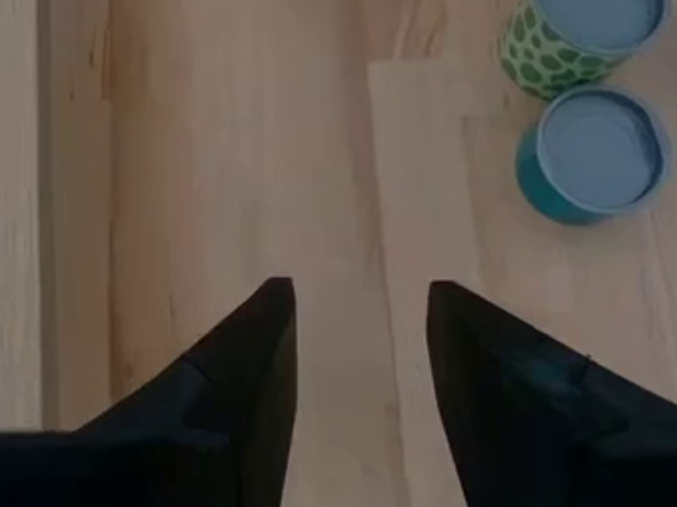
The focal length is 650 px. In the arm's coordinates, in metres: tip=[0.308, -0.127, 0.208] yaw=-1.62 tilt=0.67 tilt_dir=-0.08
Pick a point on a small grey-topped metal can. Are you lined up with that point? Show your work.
Small grey-topped metal can: at (596, 150)
Where the gripper would land if it went straight down: (329, 382)
Gap right in the picture ≈ 0.128 m
Gap up in the picture ≈ 0.104 m
Picture right, in the arm's axes = (cos(yaw), sin(yaw)) = (cos(-1.62), sin(-1.62)) = (-0.049, -0.999)
Picture up, in the arm's axes = (-sin(yaw), cos(yaw)) = (0.999, -0.049)
Move = gap right × picture right + gap up × picture up = 0.128 × (-0.049, -0.999) + 0.104 × (0.999, -0.049) = (0.098, -0.133) m
Target = tip + move = (0.308, -0.127) + (0.098, -0.133) = (0.406, -0.260) m
Length of the move = √(0.098² + (-0.133)²) = 0.165 m
Lined up (within 0.02 m)? 0.165 ≥ 0.02, so no
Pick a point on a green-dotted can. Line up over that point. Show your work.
Green-dotted can: at (592, 14)
Where the gripper would land if it went straight down: (329, 382)
Gap right in the picture ≈ 0.122 m
Gap up in the picture ≈ 0.162 m
Picture right, in the arm's axes = (cos(yaw), sin(yaw)) = (cos(-1.62), sin(-1.62)) = (-0.049, -0.999)
Picture up, in the arm's axes = (-sin(yaw), cos(yaw)) = (0.999, -0.049)
Move = gap right × picture right + gap up × picture up = 0.122 × (-0.049, -0.999) + 0.162 × (0.999, -0.049) = (0.156, -0.130) m
Target = tip + move = (0.308, -0.127) + (0.156, -0.130) = (0.464, -0.257) m
Length of the move = √(0.156² + (-0.130)²) = 0.203 m
Lined up to begin with (within 0.02 m)? 0.203 ≥ 0.02, so no
